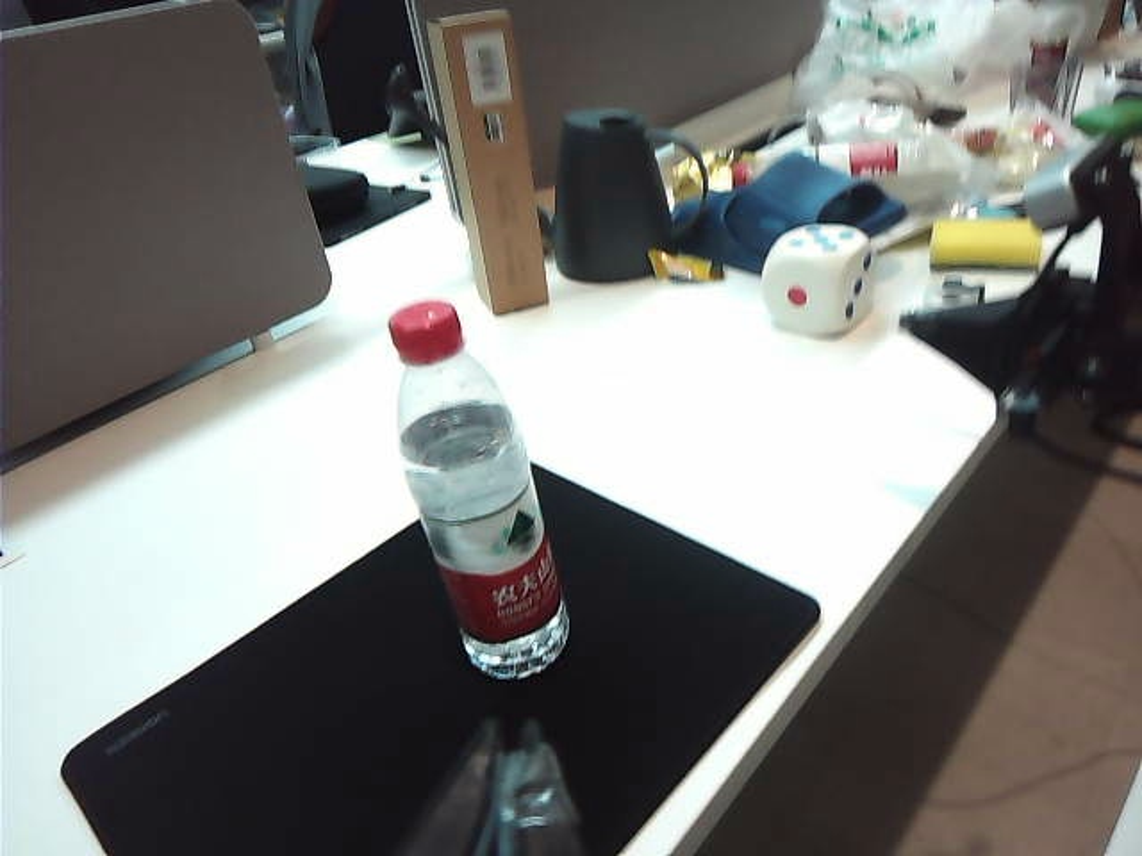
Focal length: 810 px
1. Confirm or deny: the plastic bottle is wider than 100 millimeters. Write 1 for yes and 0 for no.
0
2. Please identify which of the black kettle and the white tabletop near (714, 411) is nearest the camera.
the white tabletop
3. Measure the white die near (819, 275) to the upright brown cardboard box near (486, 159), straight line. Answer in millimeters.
about 347 millimeters
